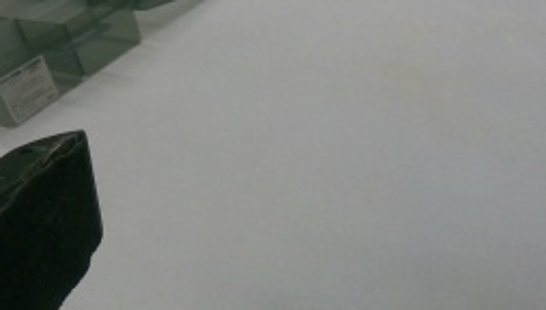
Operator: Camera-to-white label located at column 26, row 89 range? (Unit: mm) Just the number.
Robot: 291
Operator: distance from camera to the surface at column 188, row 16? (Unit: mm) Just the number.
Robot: 409
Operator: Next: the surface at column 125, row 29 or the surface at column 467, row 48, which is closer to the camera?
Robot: surface at column 467, row 48
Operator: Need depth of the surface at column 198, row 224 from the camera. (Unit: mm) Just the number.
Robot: 208
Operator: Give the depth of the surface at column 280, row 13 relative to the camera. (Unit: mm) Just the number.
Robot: 386
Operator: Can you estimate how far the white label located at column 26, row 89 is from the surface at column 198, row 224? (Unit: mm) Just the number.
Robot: 160
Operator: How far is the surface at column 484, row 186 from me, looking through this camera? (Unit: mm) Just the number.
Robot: 202
